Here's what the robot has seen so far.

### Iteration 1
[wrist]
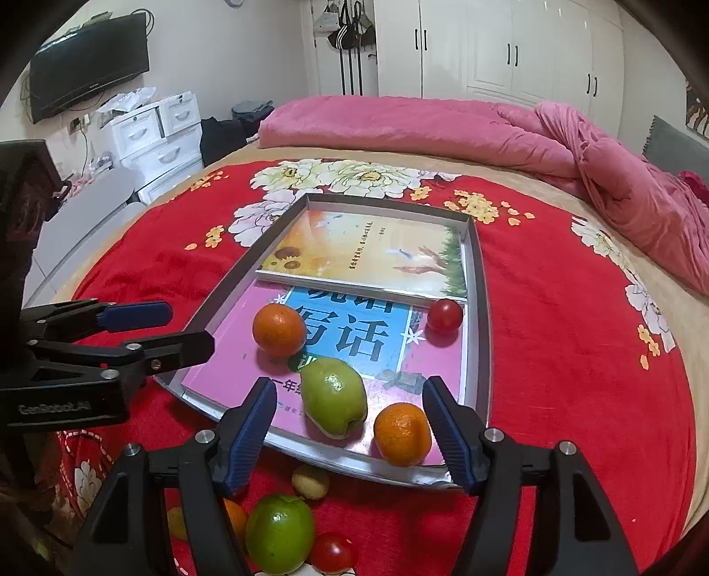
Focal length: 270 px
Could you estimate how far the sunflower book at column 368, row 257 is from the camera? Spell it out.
Two hundred seventy-four millimetres
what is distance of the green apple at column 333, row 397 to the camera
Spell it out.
One hundred forty-six millimetres
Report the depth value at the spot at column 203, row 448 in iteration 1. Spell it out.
Sixty-four millimetres

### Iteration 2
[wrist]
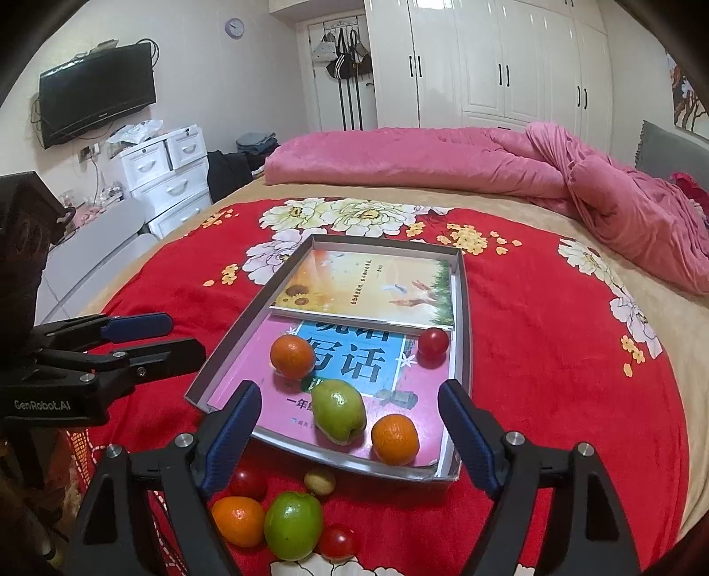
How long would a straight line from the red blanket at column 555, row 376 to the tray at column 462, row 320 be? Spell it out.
One hundred eighteen millimetres
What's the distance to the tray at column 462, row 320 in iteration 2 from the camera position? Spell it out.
Two hundred sixty-eight millimetres
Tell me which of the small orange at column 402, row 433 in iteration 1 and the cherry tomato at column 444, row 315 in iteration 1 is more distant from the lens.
The cherry tomato
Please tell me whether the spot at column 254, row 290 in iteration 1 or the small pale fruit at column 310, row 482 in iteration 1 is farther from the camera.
The spot at column 254, row 290 in iteration 1
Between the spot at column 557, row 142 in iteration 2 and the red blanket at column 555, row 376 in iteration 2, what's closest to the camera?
The red blanket at column 555, row 376 in iteration 2
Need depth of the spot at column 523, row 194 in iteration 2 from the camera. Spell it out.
Five hundred seventy-six millimetres
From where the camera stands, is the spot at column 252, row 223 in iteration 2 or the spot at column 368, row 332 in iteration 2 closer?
The spot at column 368, row 332 in iteration 2
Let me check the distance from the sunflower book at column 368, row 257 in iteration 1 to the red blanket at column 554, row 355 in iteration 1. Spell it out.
Two hundred five millimetres
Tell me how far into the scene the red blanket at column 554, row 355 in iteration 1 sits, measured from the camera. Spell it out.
One hundred eighty-eight millimetres
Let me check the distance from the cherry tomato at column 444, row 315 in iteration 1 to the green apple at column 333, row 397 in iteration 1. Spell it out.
One hundred ten millimetres
